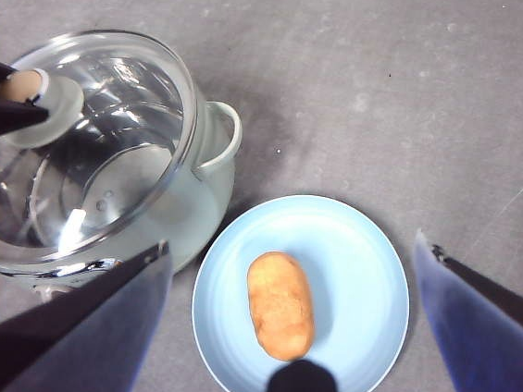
Does the light-blue plate located at (350, 263) appear somewhere other than left of the photo's centre? Format: JSON
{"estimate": "yes"}
To move the light-blue plate located at (350, 263) away from the middle of the image, do I slide it left or right? Format: JSON
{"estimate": "right"}
